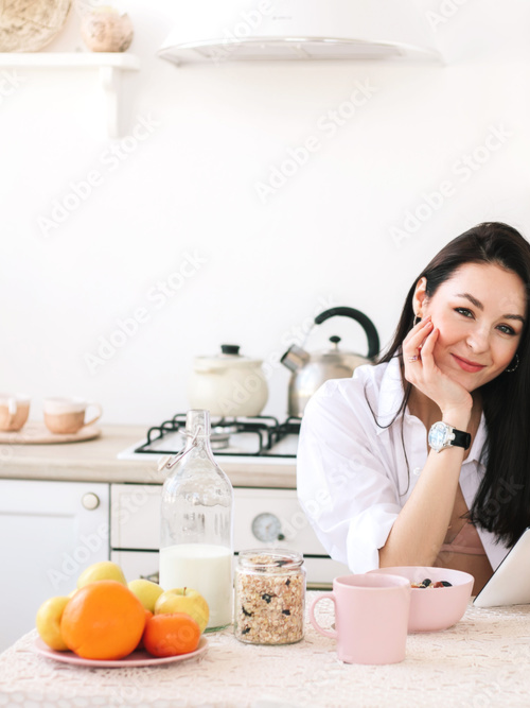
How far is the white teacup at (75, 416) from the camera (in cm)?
241.8
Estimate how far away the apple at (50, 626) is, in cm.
102.4
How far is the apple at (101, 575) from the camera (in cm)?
107.4
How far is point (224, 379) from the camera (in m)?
2.428
